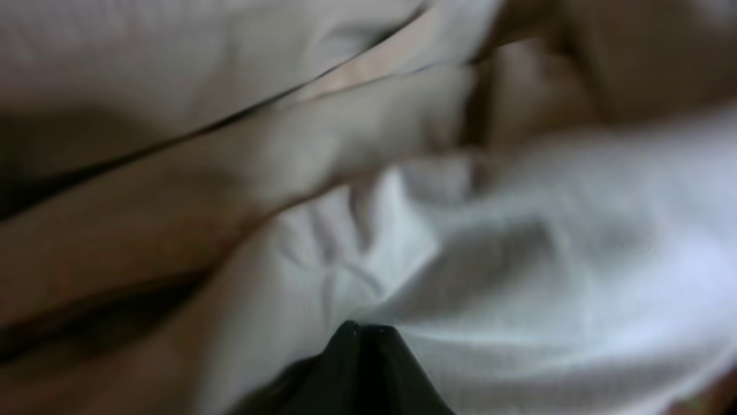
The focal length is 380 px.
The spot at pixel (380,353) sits 7.6 centimetres from the camera.
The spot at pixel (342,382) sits 6.4 centimetres from the camera.
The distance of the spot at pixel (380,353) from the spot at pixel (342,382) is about 1.4 centimetres.
